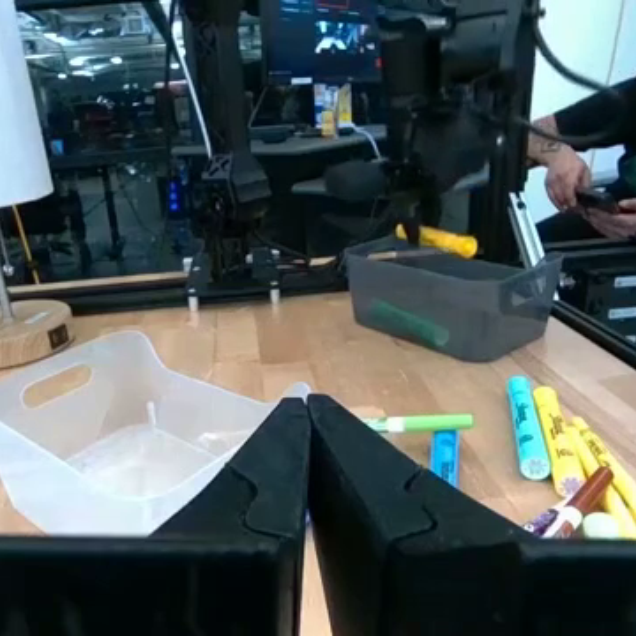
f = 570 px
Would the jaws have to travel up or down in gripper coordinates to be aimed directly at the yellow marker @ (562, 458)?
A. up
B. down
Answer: B. down
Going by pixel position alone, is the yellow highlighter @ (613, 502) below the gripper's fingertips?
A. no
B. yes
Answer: B. yes
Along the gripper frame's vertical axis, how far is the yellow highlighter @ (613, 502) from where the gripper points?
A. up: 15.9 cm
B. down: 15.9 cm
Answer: B. down: 15.9 cm
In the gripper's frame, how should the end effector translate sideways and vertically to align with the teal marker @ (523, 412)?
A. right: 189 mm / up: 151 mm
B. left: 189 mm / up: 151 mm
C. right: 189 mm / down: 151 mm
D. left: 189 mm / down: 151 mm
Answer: C. right: 189 mm / down: 151 mm
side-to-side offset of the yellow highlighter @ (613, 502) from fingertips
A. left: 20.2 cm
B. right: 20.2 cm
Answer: B. right: 20.2 cm
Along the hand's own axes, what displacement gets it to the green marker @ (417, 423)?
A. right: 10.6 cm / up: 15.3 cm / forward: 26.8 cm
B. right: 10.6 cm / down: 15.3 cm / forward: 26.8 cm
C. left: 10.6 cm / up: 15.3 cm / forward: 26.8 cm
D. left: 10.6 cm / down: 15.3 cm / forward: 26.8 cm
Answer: B. right: 10.6 cm / down: 15.3 cm / forward: 26.8 cm
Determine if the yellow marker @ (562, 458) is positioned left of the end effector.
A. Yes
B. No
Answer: B. No
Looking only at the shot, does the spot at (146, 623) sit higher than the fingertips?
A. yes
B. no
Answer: B. no
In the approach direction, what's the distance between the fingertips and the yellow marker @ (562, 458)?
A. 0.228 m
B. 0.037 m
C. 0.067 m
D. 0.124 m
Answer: A. 0.228 m
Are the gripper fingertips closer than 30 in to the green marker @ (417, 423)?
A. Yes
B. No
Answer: A. Yes
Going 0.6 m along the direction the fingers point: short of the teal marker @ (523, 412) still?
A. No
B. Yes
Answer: A. No
